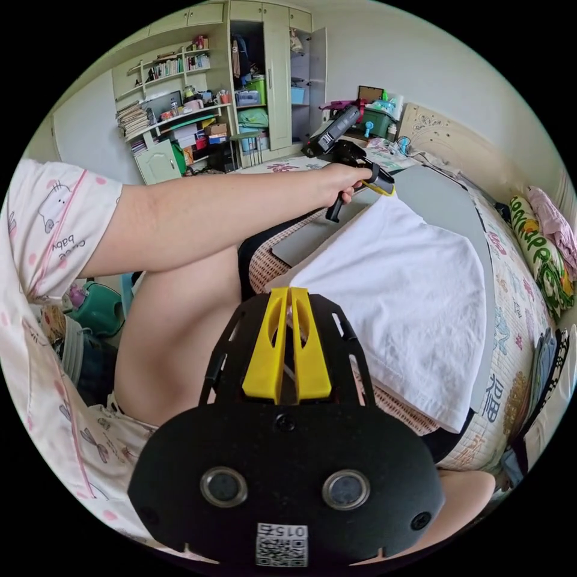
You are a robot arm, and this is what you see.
Input: From where this photo was taken, how far away is point (255,151)?
[A] 268 cm
[B] 384 cm
[C] 550 cm
[D] 187 cm
Output: D
Input: At what distance from the camera does point (259,332) appear?
[A] 8 cm
[B] 37 cm
[C] 18 cm
Output: A
Input: Say the depth of point (329,352).
[A] 7 cm
[B] 12 cm
[C] 4 cm
Output: A
Input: camera to point (259,339) distance pls
[A] 15 cm
[B] 8 cm
Output: B
Input: Give me the depth of point (323,351).
[A] 12 cm
[B] 7 cm
[C] 20 cm
Output: B
Input: What's the camera depth reading for point (335,344)?
[A] 4 cm
[B] 8 cm
[C] 2 cm
[D] 1 cm
Output: B
